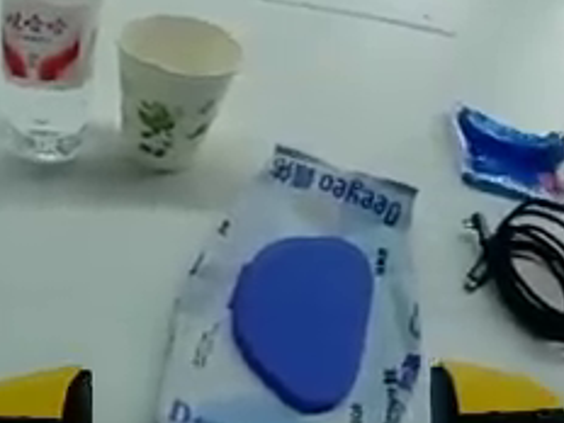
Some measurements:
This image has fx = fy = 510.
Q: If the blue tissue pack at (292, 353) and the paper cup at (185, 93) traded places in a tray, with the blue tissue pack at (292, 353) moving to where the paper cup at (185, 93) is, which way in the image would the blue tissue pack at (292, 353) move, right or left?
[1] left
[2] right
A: 1
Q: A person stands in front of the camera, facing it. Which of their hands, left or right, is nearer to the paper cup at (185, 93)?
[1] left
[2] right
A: 2
